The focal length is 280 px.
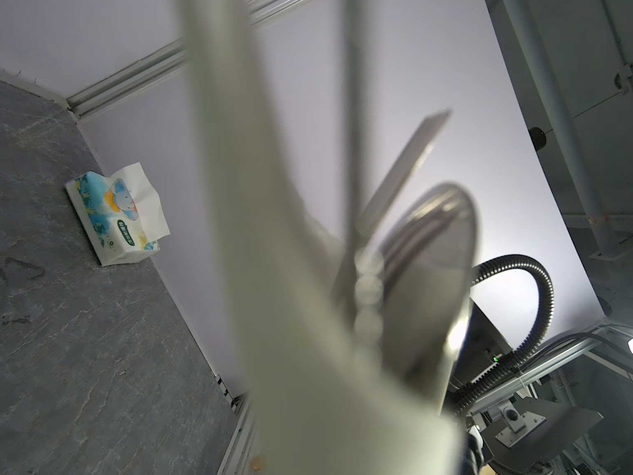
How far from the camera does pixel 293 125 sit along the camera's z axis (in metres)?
0.664

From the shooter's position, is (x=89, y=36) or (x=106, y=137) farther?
(x=106, y=137)

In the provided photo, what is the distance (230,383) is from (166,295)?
0.244 meters

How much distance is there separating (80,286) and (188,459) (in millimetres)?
305

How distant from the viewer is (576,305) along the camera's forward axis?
0.672 metres

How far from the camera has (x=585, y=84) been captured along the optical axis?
1.934 meters

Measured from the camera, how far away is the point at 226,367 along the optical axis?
2.227 ft

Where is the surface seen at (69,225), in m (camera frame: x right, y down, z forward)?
(-0.386, -0.018, 0.482)

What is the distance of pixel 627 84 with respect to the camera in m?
1.867

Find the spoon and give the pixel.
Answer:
[428,270]

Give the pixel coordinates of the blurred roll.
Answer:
(285, 249)

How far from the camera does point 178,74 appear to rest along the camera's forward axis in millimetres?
658

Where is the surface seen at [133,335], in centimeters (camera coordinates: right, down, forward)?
(-29.8, 15.0, 49.4)

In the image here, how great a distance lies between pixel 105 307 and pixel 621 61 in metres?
3.275

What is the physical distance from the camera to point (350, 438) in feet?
0.232

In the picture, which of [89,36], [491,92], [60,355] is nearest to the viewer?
[60,355]

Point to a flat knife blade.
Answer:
(408,162)

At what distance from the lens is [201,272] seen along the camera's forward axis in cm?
67.3

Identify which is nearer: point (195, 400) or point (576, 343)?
point (195, 400)

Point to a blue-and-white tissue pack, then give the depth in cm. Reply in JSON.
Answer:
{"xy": [114, 219], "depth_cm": 49.5}

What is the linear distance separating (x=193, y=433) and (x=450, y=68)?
892mm
